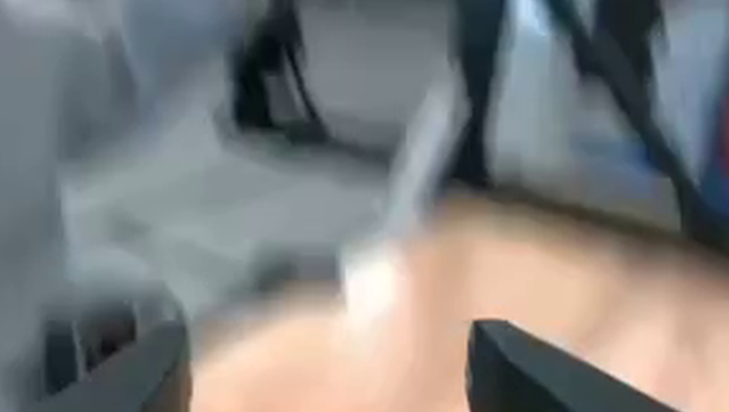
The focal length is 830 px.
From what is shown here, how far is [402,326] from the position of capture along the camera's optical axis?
548 mm

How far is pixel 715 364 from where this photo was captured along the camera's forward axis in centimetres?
54.6

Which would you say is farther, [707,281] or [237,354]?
[707,281]

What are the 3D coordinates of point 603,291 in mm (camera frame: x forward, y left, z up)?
(637, -173, -63)

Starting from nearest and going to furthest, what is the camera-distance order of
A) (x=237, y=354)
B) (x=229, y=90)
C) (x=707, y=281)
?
(x=237, y=354)
(x=707, y=281)
(x=229, y=90)

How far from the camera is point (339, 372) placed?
483 millimetres

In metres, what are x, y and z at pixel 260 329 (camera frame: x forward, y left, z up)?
(0.521, 0.068, -0.079)

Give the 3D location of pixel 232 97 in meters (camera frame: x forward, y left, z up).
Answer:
(0.879, 0.144, 0.116)

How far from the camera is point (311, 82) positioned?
0.89 metres

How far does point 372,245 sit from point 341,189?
0.15 meters

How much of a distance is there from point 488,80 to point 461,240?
14.3 cm

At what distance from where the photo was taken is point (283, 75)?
0.88m

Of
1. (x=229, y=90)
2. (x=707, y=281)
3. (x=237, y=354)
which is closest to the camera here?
(x=237, y=354)

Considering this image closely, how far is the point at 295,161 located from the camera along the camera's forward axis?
34.05 inches

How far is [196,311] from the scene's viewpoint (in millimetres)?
536

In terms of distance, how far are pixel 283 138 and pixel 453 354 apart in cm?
42.8

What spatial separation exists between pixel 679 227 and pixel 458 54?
232 millimetres

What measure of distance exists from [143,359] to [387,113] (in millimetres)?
812

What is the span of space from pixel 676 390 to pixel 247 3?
21.36 inches

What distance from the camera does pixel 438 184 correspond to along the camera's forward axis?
0.78 m

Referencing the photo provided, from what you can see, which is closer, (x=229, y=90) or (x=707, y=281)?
(x=707, y=281)

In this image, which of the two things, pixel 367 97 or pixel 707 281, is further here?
pixel 367 97

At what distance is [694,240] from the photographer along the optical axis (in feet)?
2.31
